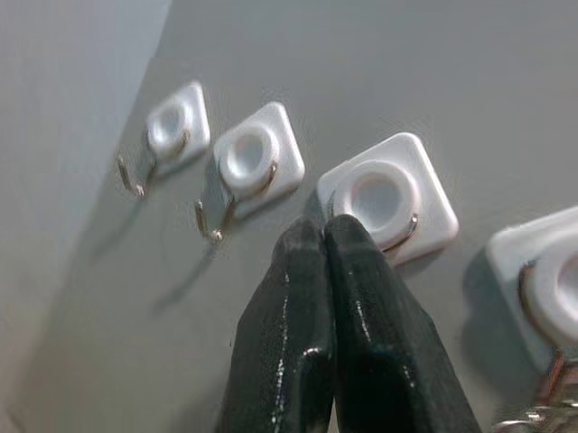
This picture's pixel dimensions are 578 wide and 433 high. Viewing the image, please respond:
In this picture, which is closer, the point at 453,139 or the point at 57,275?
the point at 453,139

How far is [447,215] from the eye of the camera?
0.12m

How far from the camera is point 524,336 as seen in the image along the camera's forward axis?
99 mm

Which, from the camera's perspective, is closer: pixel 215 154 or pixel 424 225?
pixel 424 225

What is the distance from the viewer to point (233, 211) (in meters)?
0.17

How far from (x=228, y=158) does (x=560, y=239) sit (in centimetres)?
13.2

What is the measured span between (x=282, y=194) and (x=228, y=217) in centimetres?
3.1

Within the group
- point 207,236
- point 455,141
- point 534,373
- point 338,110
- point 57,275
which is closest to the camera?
point 534,373

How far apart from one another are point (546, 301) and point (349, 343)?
0.223ft

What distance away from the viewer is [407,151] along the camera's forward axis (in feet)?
0.41

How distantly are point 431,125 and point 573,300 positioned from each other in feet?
0.21

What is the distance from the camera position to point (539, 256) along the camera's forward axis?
0.326 ft

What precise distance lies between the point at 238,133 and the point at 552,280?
133mm

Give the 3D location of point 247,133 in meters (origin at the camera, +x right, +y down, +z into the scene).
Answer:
(-0.019, -0.037, 0.170)

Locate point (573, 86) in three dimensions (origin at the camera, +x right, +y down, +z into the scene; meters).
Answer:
(0.084, -0.037, 0.107)

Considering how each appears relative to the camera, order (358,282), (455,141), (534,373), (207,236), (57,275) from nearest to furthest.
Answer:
1. (358,282)
2. (534,373)
3. (455,141)
4. (207,236)
5. (57,275)

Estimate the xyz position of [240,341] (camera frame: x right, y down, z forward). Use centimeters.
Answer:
(-0.8, 2.2, 6.3)

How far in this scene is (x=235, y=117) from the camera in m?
0.18

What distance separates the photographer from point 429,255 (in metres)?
0.12

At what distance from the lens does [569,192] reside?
0.10 m

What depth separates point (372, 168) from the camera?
0.426 feet

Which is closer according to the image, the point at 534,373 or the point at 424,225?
the point at 534,373

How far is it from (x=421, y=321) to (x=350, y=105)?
9.7cm
